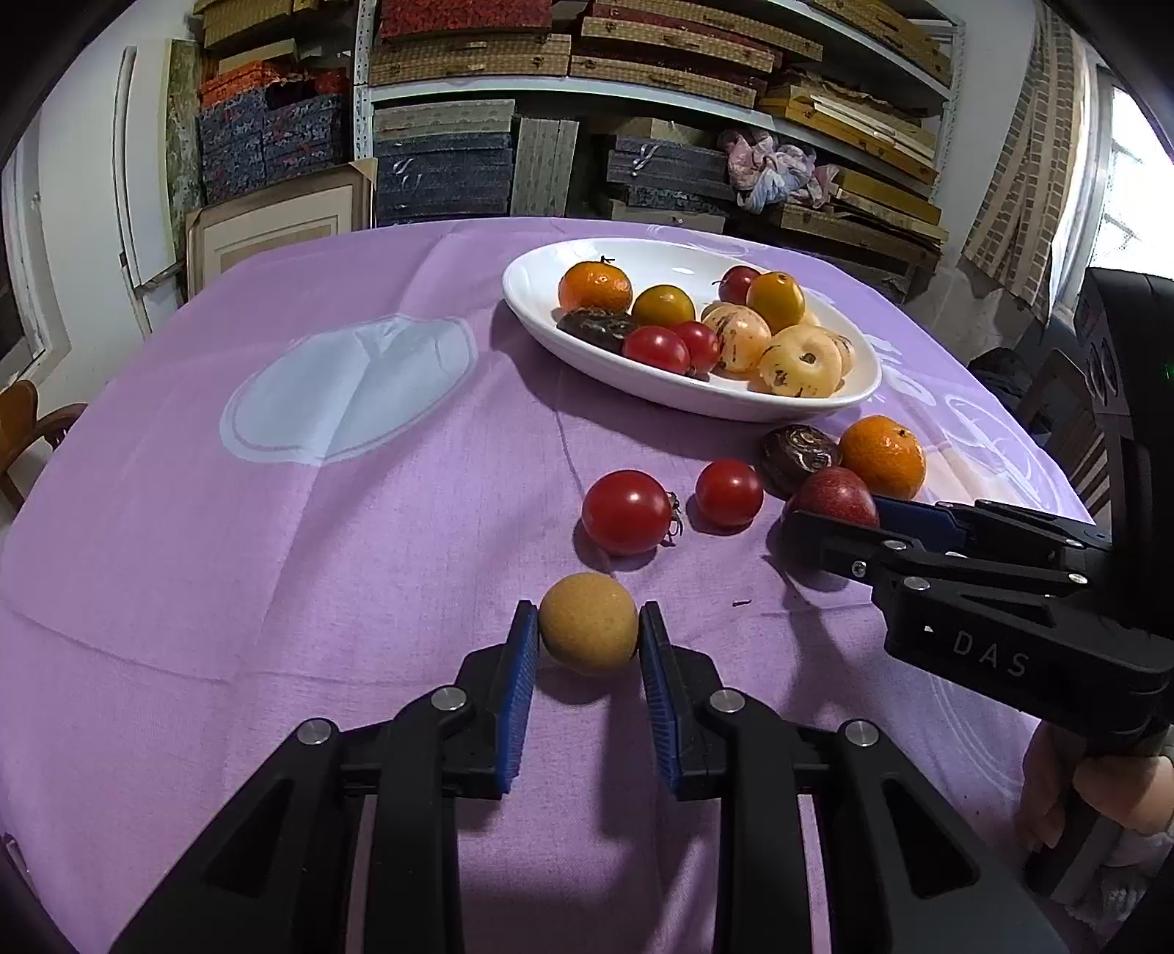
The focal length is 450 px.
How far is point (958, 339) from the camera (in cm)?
116.9
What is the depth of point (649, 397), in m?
0.204
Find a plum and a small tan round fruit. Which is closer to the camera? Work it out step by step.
Plum: pixel (833, 492), depth ≈ 14.8 cm
Small tan round fruit: pixel (587, 624), depth ≈ 11.0 cm
Compare the depths: 11.0 < 14.8
Closer: small tan round fruit
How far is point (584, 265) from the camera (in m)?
0.250
